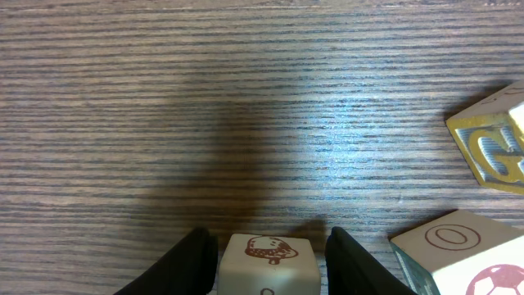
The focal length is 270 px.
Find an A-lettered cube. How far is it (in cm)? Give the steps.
Pixel: (268, 263)
Edge pixels: (220, 264), (317, 264)
Size in the image = 317 - 220 = 97 px
Physical size ≈ 2.9 cm
Depth = focal length × physical size / size in the image = 270 × 2.9 / 97 = 8.1 cm
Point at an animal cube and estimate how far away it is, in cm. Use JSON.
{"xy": [486, 126], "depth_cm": 8.3}
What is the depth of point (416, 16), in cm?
10.5
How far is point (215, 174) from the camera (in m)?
0.11
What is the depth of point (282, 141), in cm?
10.7
